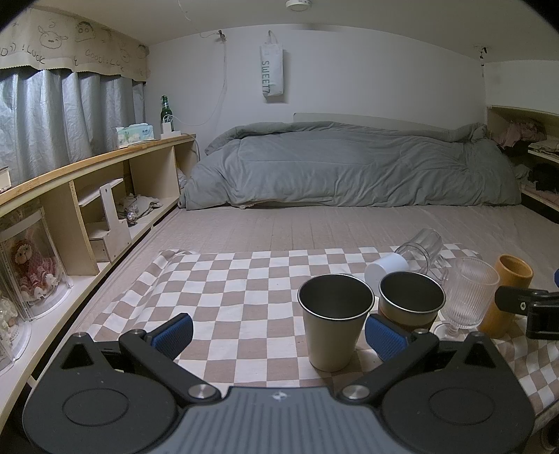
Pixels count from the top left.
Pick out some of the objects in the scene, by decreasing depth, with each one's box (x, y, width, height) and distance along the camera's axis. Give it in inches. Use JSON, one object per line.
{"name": "green glass bottle", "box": [161, 95, 13, 36], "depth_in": 47.8}
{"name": "gray comforter", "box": [179, 122, 342, 88], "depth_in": 43.6}
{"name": "white tote bag", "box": [260, 31, 23, 66], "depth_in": 41.6}
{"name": "tissue pack", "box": [111, 123, 43, 26], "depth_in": 34.3}
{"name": "clear glass mug", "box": [395, 228, 48, 46], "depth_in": 17.6}
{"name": "white cup", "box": [364, 253, 45, 44], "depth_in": 16.7}
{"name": "beige metal cup", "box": [298, 274, 76, 98], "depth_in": 12.6}
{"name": "brown metal cup", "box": [379, 271, 66, 61], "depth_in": 12.2}
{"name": "clear ribbed glass", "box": [435, 257, 65, 81], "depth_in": 9.9}

